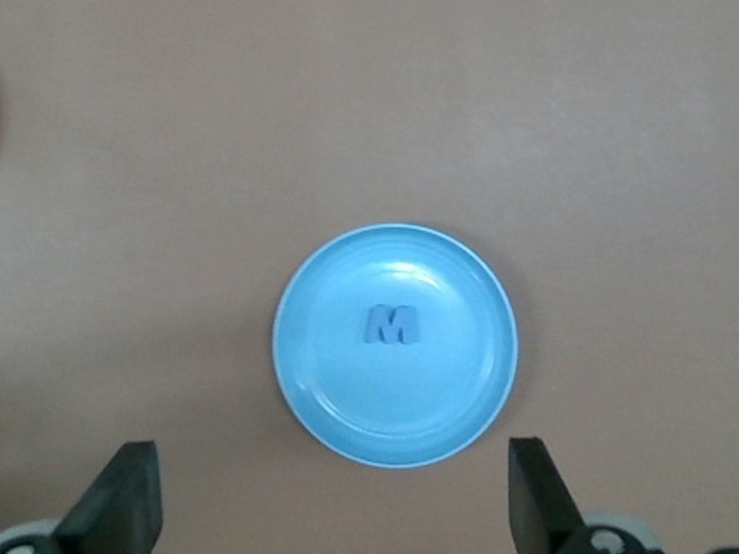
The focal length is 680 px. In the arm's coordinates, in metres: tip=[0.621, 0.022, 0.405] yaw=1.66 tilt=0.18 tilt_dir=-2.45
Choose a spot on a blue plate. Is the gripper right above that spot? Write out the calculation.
Blue plate: pixel (343, 401)
Where the gripper would land: (411, 294)
Gap right in the picture ≈ -0.058 m
Gap up in the picture ≈ -0.088 m
Picture right, in the arm's axes = (cos(yaw), sin(yaw)) = (cos(1.66), sin(1.66)) = (-0.089, 0.996)
Picture up, in the arm's axes = (-sin(yaw), cos(yaw)) = (-0.996, -0.089)
Move = gap right × picture right + gap up × picture up = -0.058 × (-0.089, 0.996) + (-0.088) × (-0.996, -0.089) = (0.093, -0.050) m
New position = tip + move = (0.621, 0.022) + (0.093, -0.050) = (0.714, -0.028) m
Length of the move = √(0.093² + (-0.050)²) = 0.106 m
Lined up (within 0.02 m)? 0.106 ≥ 0.02, so no
